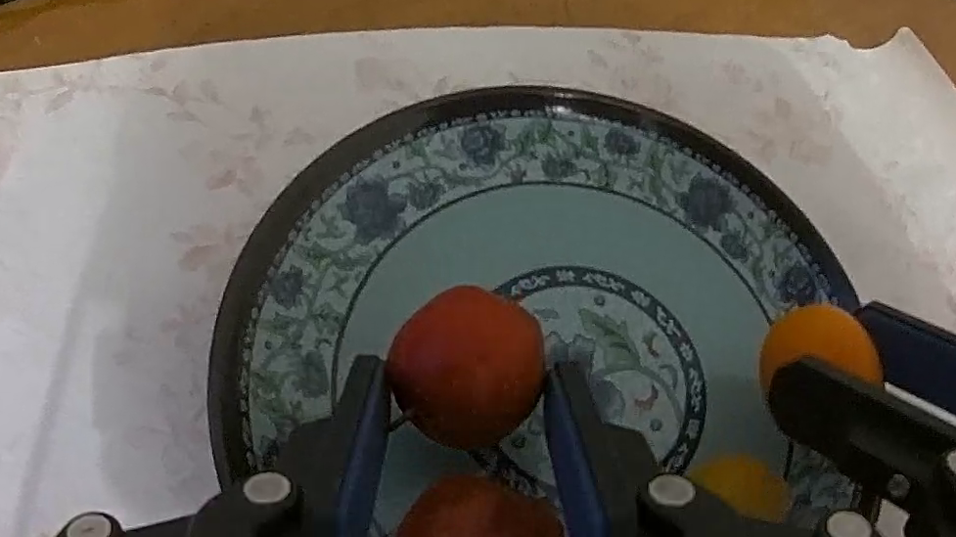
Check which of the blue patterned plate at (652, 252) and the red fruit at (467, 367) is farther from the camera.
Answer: blue patterned plate
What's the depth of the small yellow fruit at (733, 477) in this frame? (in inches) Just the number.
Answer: 4.3
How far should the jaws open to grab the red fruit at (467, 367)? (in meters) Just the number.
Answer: 0.030
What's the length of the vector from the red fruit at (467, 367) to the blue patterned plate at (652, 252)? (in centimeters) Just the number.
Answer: 8.4
